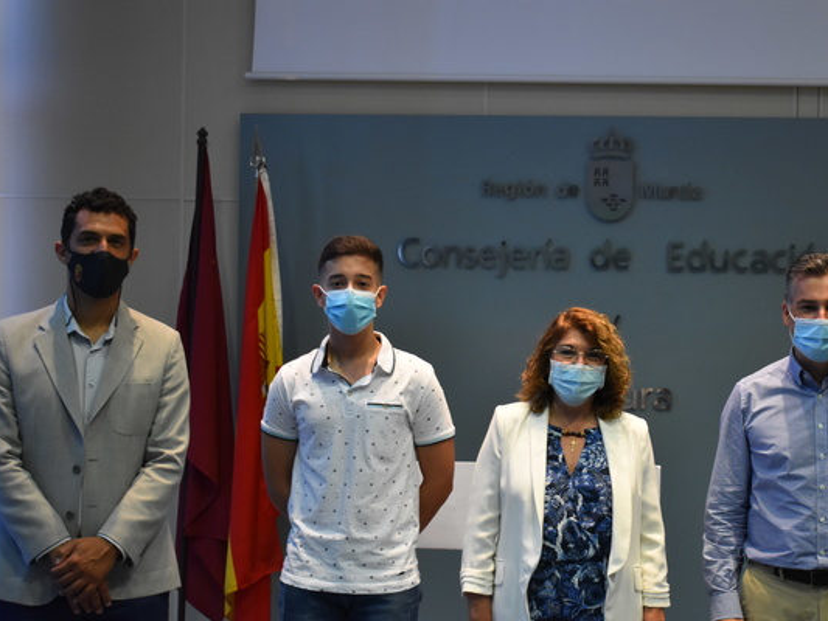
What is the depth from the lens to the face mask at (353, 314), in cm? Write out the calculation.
Edges: (323, 309), (377, 309)
True size parallel to the image plane ≈ 12.9 cm
Size in pixels = 377 - 323 = 54 px
Focal length ≈ 1770 px
Distance from the camera = focal length × true size / size in pixels = 1770 × 12.9 / 54 = 422.8 cm
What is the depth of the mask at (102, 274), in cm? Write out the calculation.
Edges: (67, 267), (130, 267)
True size parallel to the image plane ≈ 14.1 cm
Size in pixels = 130 - 67 = 63 px
Distance from the camera = focal length × true size / size in pixels = 1770 × 14.1 / 63 = 396.1 cm
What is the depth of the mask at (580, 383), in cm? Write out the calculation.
Edges: (548, 382), (604, 382)
True size parallel to the image plane ≈ 12.7 cm
Size in pixels = 604 - 548 = 56 px
Distance from the camera = focal length × true size / size in pixels = 1770 × 12.7 / 56 = 401.4 cm
